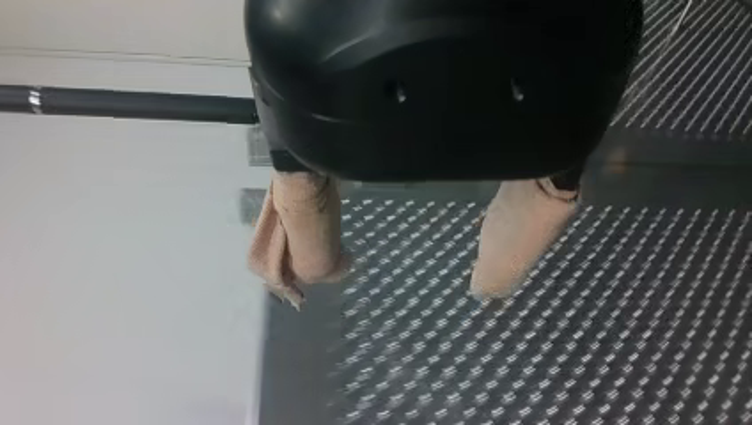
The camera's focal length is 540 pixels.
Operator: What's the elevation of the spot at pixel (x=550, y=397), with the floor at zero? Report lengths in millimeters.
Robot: 0 millimeters
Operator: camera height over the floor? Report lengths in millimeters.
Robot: 358 millimeters
